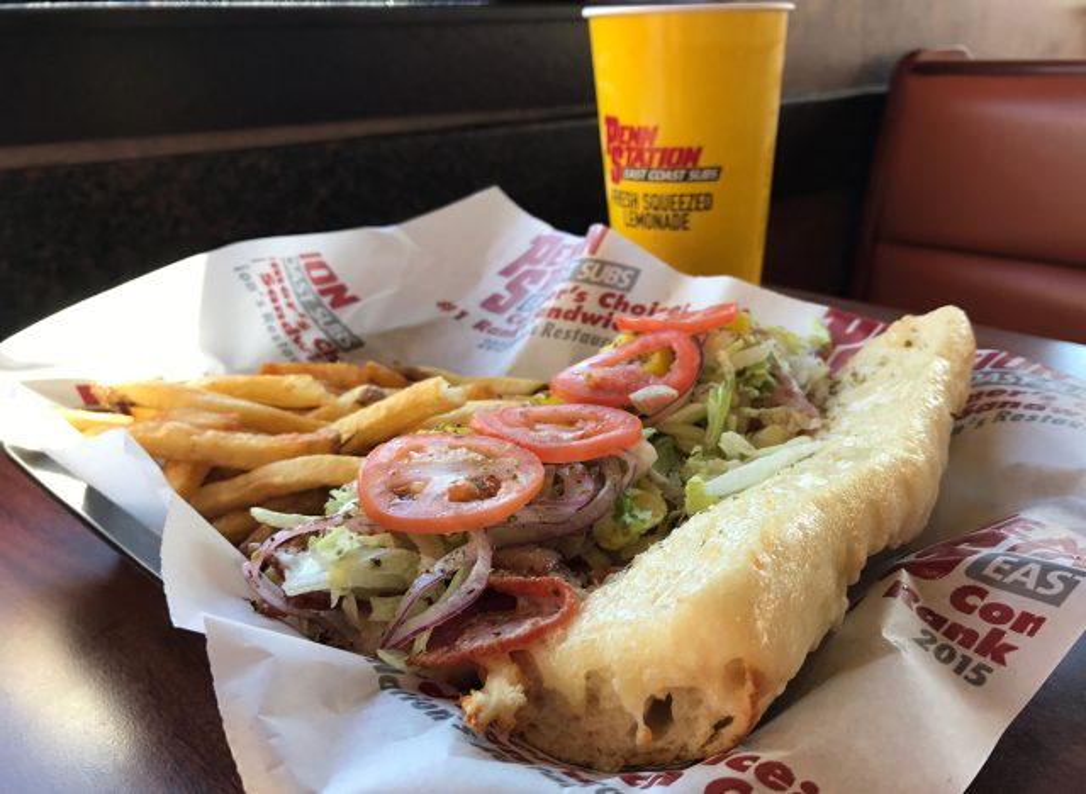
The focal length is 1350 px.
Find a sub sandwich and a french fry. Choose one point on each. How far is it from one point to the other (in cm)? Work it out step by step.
Sub sandwich: pixel (630, 528), depth ≈ 42.5 cm
French fry: pixel (206, 402), depth ≈ 48.9 cm
Offset in the image plane ≈ 15.5 cm
Depth offset = 48.9 − 42.5 = 6.4 cm
Total distance = √(offset in the image plane² + depth offset²) = √(15.5² + 6.4²) = 16.8 cm
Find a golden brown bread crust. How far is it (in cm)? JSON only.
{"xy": [744, 577], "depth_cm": 34.7}
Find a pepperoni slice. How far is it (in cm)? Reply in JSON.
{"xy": [503, 621], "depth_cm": 38.1}
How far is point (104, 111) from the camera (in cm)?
62.8
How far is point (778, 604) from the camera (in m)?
0.346
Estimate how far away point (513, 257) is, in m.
0.647
